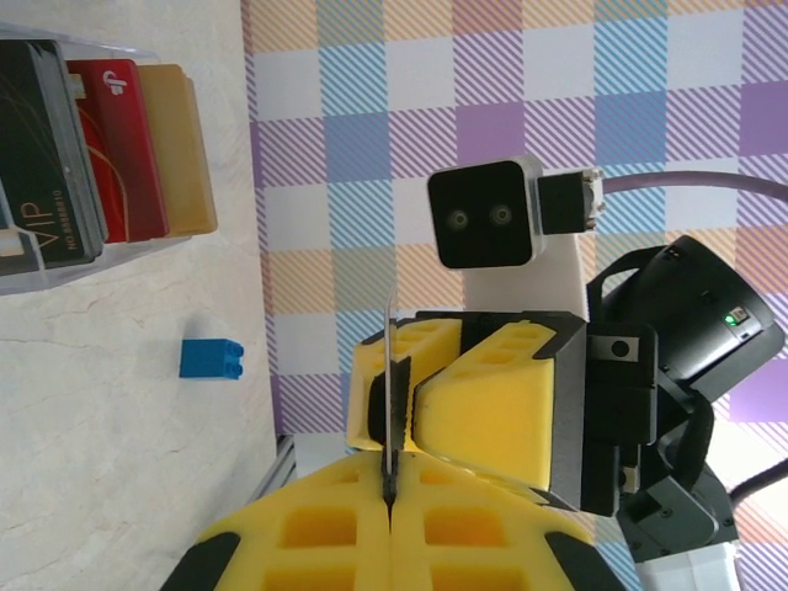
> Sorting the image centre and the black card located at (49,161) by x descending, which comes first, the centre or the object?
The centre
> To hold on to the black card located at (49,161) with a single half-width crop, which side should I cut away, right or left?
Right
